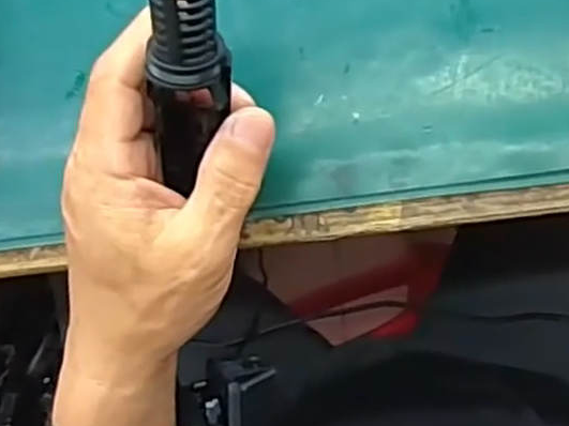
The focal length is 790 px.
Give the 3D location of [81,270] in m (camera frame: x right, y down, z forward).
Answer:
(-0.079, 0.022, 0.314)

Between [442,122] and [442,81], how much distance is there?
1.9 cm

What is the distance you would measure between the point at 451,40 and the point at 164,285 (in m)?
0.174

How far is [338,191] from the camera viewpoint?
36.9 centimetres

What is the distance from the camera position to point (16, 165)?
15.70 inches

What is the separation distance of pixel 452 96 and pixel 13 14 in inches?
8.58

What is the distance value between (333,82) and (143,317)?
0.143 metres

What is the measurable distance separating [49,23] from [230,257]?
16.6 cm

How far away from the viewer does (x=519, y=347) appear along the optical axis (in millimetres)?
574

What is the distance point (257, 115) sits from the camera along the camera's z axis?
308 mm

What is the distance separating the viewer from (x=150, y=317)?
308mm

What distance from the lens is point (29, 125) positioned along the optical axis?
0.398 metres

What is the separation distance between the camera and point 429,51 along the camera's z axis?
1.195 ft

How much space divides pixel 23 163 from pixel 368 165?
0.560ft

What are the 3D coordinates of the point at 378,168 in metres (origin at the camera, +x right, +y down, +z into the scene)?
(0.045, -0.021, 0.367)

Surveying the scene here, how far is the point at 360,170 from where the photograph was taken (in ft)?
1.209

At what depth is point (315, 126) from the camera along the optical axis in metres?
0.372

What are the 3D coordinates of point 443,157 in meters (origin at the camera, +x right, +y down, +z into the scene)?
(0.074, -0.026, 0.362)
